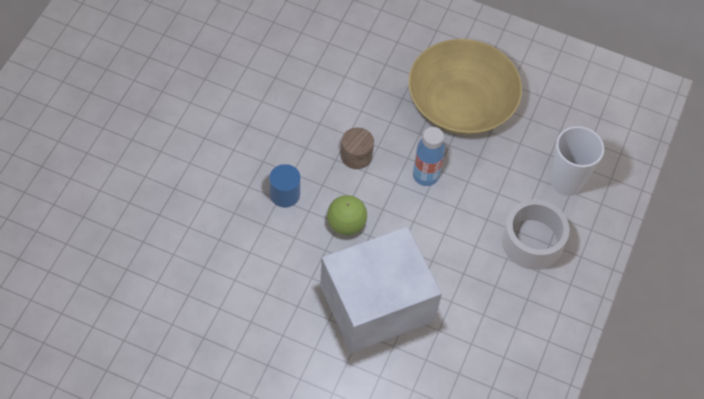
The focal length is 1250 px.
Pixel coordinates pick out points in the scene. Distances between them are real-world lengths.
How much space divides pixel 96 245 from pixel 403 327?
472mm

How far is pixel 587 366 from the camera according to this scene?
179.5 cm

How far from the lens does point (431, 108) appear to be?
1996mm

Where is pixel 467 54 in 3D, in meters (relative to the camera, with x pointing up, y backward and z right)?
(0.235, -2.025, 0.188)

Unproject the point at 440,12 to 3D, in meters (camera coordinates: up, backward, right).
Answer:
(0.314, -2.104, 0.149)

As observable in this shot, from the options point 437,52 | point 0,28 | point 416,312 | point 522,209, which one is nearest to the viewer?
point 416,312

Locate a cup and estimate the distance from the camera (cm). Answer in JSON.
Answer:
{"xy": [577, 152], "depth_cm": 192.1}

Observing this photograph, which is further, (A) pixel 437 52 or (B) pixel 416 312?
(A) pixel 437 52

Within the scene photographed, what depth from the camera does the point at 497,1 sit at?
3301mm

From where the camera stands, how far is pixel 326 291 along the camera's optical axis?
71.08 inches

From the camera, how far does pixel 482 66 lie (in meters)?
2.026

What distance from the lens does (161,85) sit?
6.576 ft

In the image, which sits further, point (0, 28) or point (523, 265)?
point (0, 28)

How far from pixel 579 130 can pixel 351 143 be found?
34.5 cm

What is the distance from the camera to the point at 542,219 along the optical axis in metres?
1.901

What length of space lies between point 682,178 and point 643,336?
445 millimetres

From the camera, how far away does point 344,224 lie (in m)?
1.842

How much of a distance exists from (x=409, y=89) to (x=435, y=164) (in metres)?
0.147
